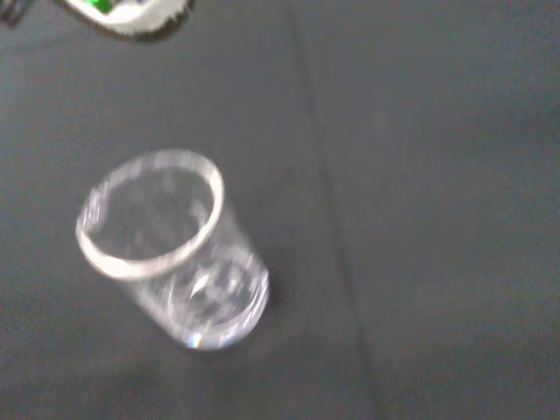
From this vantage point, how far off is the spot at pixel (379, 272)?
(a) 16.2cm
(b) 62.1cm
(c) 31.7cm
c
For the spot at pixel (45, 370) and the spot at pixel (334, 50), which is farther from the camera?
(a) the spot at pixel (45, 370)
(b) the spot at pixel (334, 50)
b
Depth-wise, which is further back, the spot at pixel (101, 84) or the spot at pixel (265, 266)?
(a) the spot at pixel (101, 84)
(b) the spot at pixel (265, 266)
a
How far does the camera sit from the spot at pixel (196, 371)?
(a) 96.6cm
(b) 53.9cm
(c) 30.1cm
c
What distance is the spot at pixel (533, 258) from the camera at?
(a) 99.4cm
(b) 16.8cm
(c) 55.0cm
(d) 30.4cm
d
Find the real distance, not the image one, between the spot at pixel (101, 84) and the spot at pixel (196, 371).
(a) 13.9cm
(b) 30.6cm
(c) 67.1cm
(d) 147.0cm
b
